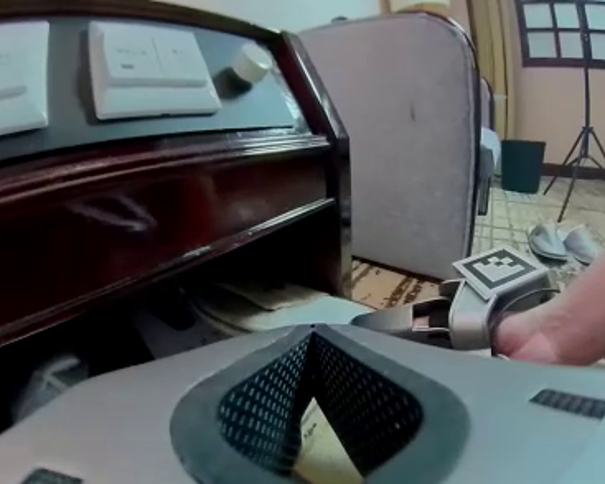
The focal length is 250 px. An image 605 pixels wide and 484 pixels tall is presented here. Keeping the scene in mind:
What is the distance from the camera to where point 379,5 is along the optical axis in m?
1.252

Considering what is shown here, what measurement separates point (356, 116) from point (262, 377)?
632 mm

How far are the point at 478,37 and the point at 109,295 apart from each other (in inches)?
96.68

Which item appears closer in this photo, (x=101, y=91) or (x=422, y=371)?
(x=422, y=371)

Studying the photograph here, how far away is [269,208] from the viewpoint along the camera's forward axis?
21.4 centimetres

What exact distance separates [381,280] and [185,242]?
569 mm

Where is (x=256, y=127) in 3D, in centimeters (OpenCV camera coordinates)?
(-4.0, -9.7, 19.7)

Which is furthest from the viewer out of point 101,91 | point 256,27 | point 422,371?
point 256,27

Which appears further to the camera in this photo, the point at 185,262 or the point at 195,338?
the point at 195,338

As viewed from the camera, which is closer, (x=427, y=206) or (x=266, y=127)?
(x=266, y=127)

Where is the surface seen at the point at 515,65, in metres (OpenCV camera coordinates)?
(1.681, -1.317, 1.265)

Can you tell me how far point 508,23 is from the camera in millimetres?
1093

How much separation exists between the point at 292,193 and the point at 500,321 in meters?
0.214

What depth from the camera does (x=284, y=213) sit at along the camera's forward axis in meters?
0.229

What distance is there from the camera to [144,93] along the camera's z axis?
0.128 m

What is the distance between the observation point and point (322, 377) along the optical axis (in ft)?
0.323

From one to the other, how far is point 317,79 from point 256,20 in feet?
2.319

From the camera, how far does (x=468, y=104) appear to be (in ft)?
1.272

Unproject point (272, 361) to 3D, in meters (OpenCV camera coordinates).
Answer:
(-0.010, 0.040, 0.081)

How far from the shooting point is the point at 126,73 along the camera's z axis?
11.8 centimetres

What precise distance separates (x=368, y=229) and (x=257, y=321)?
18.24 inches

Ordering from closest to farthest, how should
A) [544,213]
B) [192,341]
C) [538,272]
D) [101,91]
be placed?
[101,91] < [538,272] < [192,341] < [544,213]

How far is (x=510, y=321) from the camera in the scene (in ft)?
0.551
